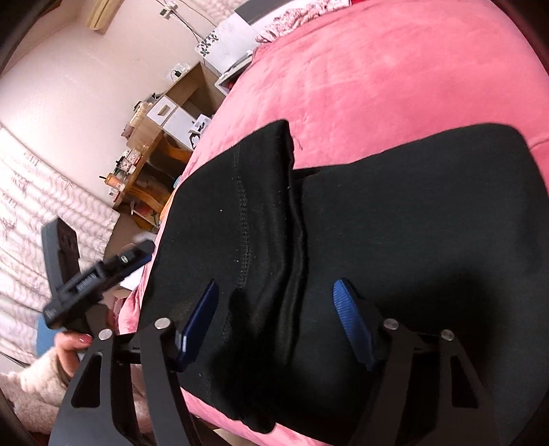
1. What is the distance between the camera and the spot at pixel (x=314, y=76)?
approximately 310 millimetres
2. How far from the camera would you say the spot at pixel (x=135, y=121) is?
approximately 1204 millimetres
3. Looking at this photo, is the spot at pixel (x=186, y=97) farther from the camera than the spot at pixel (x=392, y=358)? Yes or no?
yes
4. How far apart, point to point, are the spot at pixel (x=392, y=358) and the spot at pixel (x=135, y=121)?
approximately 1828 millimetres
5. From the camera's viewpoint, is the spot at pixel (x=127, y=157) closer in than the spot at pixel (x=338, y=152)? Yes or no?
no
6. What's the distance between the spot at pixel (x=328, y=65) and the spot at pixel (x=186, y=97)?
approximately 1937 millimetres
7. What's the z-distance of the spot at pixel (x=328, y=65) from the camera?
approximately 301 millimetres
